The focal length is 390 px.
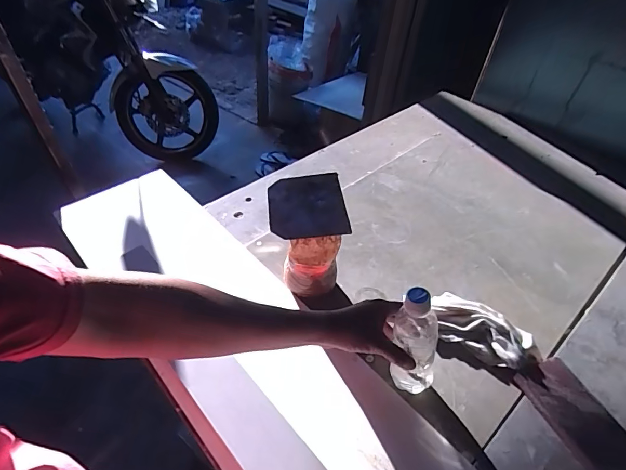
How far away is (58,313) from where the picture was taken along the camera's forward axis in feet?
0.937

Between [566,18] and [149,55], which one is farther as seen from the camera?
[149,55]

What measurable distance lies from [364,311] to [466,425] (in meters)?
0.235

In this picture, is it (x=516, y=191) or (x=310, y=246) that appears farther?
(x=516, y=191)

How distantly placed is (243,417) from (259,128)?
7.606 feet

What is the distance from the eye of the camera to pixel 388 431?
21.12 inches

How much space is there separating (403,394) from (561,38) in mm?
1068

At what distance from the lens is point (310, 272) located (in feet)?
2.084

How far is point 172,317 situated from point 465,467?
43.2 centimetres

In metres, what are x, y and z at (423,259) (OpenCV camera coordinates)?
(0.216, 0.049, 0.775)

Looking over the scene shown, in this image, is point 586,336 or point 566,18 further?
point 566,18

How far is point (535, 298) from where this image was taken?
725 millimetres

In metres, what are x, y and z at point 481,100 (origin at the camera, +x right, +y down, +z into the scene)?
(0.554, -0.441, 1.323)

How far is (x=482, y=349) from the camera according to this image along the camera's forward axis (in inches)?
24.93

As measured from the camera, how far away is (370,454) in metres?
0.512

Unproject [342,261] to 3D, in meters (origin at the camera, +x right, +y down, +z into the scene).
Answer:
(0.055, 0.051, 0.747)

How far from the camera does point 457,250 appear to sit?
0.793 m

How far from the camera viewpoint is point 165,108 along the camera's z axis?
2066 millimetres

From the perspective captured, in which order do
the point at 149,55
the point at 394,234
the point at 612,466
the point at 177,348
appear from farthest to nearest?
the point at 149,55 → the point at 394,234 → the point at 612,466 → the point at 177,348

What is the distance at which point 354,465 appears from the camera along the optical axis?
19.68 inches

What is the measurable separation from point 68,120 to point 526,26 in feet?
8.033

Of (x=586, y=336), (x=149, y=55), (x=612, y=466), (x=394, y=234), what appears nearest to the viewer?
(x=612, y=466)

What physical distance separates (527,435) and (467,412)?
0.083 metres
